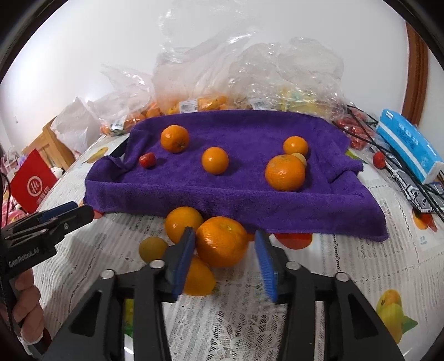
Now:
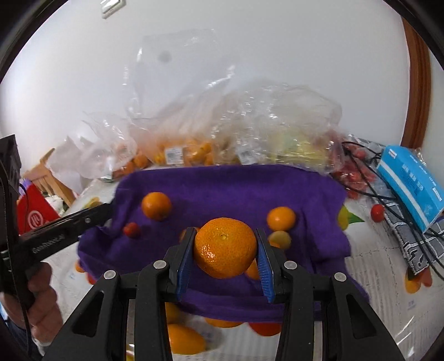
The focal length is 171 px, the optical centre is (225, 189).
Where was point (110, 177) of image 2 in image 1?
[121, 127]
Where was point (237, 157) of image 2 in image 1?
[251, 106]
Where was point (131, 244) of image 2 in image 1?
[146, 174]
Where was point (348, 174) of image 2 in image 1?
[351, 127]
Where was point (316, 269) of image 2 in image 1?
[332, 186]
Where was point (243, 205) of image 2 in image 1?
[257, 141]
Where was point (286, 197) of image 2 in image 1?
hidden
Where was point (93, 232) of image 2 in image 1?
[105, 162]
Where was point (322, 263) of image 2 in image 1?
[336, 179]
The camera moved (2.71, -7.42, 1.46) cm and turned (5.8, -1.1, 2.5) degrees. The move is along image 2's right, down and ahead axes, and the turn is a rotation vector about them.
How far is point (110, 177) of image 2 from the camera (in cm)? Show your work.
Same point in image 1: (121, 127)
Lens distortion: too large to triangulate
Depth: about 34.6 cm
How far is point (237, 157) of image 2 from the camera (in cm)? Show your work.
Same point in image 1: (251, 106)
Lens distortion: too large to triangulate
Depth: about 30.0 cm
